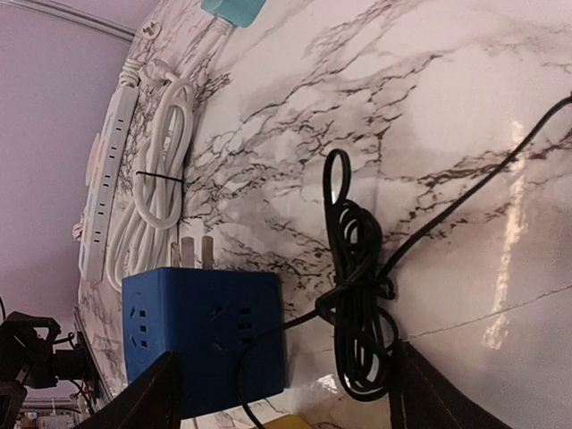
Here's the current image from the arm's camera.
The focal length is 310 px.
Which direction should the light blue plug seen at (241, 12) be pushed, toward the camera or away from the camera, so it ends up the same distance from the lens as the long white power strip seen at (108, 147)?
away from the camera
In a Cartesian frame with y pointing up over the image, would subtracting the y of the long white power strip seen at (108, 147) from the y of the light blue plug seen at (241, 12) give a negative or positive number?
positive
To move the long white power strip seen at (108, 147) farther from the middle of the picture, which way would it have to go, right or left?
left
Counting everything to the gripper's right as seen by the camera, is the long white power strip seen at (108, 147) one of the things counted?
no
